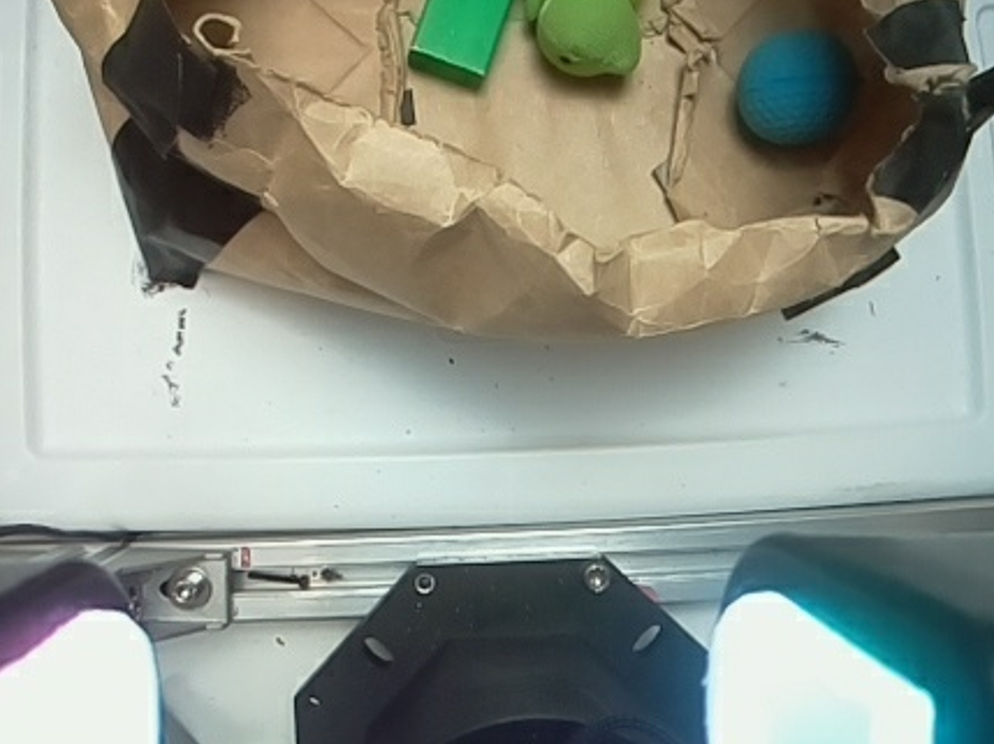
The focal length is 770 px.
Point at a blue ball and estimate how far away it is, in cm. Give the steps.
Location: (798, 82)
Edge pixels: (737, 88), (853, 88)
Size in the image = 853 - 737 = 116 px
Real size ≈ 3.8 cm
Distance from the camera = focal length × real size / size in the image = 770 × 3.8 / 116 = 25.2 cm
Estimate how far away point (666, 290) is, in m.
0.194
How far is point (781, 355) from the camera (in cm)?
28.2
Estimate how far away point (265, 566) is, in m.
0.278
